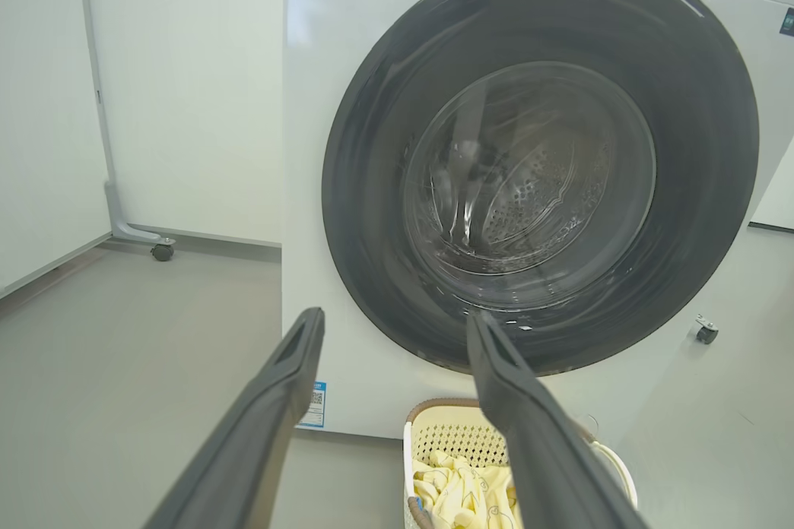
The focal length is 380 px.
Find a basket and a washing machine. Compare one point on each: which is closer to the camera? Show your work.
Basket: at (449, 428), depth ≈ 58.4 cm
Washing machine: at (534, 141), depth ≈ 44.4 cm
Comparison: 44.4 < 58.4
Closer to the camera: washing machine
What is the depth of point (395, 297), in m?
0.47
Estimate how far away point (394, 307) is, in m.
0.47
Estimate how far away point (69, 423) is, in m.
0.60
